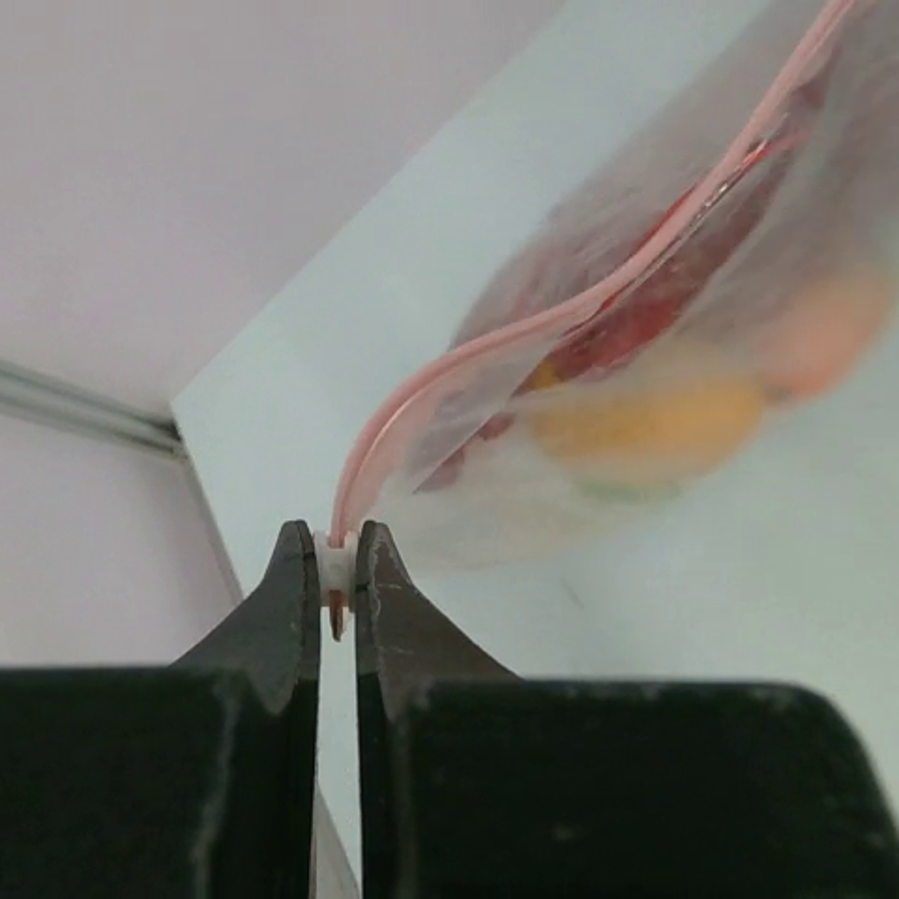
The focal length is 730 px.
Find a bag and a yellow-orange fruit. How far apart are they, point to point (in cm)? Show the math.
Bag: pixel (746, 285), depth ≈ 44.6 cm
Yellow-orange fruit: pixel (667, 420), depth ≈ 45.3 cm
Difference in the image plane ≈ 9.4 cm
Depth difference = 45.3 − 44.6 = 0.7 cm
Straight-line distance = √(difference in the image plane² + depth difference²) = √(9.4² + 0.7²) = 9.4 cm
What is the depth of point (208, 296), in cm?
67.0
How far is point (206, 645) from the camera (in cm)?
8.9
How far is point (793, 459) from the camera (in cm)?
41.9
